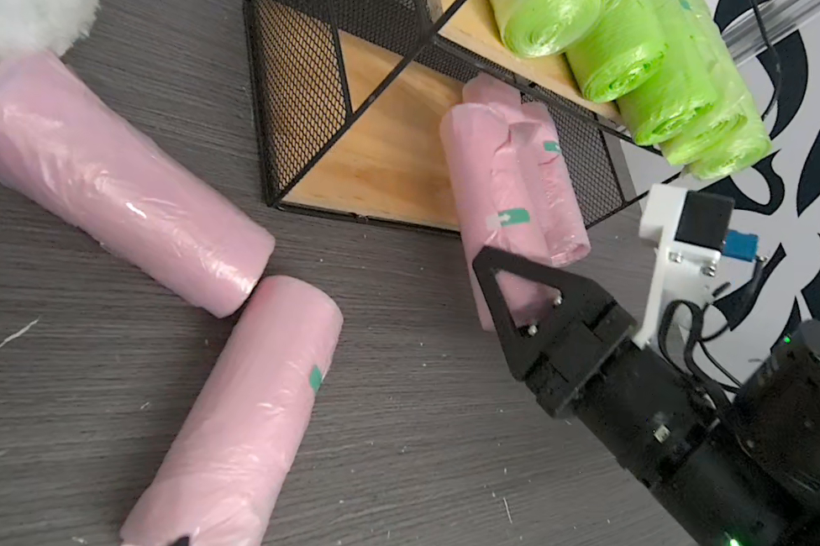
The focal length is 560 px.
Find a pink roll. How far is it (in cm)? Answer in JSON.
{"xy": [39, 131], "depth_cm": 23.8}
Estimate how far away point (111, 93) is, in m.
0.315
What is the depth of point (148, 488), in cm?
23.7
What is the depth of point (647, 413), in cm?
29.2
